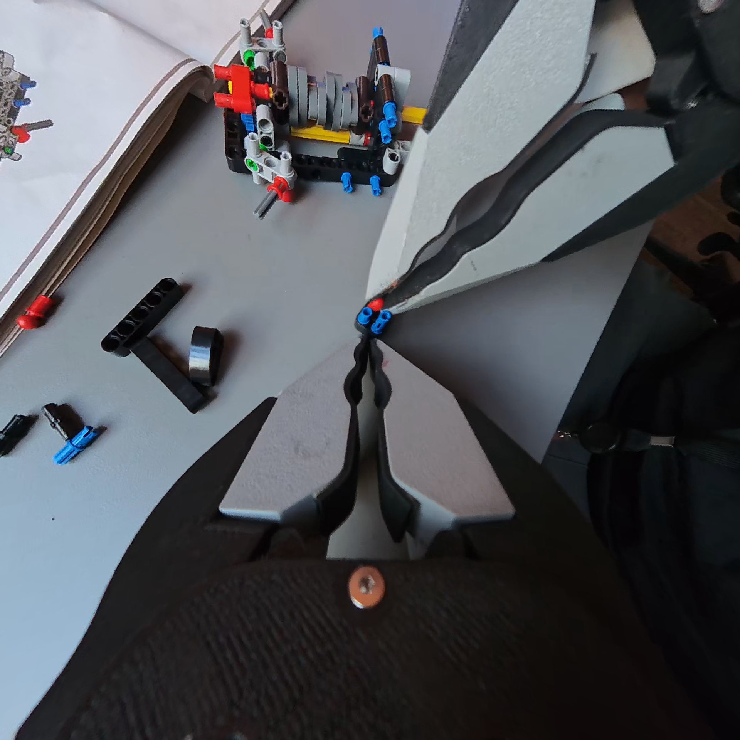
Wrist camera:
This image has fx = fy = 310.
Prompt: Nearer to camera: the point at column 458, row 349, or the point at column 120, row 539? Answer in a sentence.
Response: The point at column 120, row 539 is closer to the camera.

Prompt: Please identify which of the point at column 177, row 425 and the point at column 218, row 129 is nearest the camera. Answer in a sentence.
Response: The point at column 177, row 425 is in front.

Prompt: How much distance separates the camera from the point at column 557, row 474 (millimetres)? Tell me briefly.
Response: Roughly 296 millimetres from the viewpoint.

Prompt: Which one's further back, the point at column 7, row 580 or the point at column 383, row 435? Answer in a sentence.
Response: The point at column 7, row 580 is more distant.

